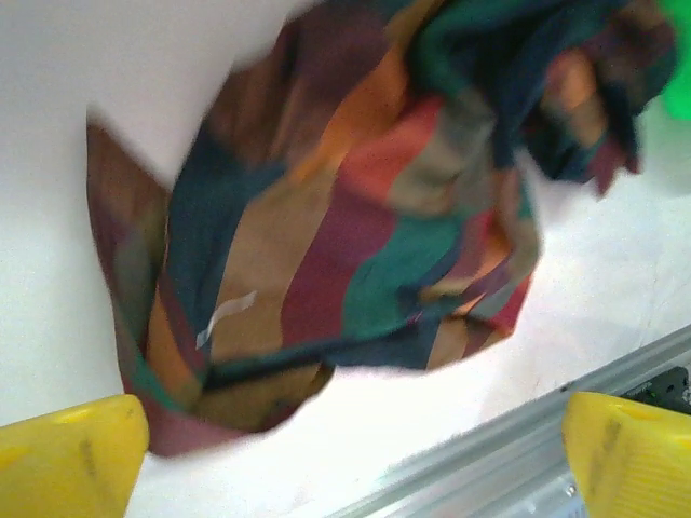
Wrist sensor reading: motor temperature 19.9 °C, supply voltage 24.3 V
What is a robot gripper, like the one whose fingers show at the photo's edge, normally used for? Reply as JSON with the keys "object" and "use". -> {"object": "robot gripper", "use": "grasping and holding objects"}
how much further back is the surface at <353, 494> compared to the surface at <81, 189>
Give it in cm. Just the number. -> 8.7
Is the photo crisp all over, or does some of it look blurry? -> Some of it looks blurry, including parts of the fabric.
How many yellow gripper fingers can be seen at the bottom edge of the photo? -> Two yellow gripper fingers can be seen.
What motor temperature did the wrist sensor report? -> The wrist sensor reported a motor temperature of 19.9 °C.
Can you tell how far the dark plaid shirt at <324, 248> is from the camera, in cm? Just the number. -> 20.7
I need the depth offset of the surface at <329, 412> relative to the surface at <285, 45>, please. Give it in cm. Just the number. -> 7.2
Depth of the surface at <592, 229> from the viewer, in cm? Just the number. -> 42.4
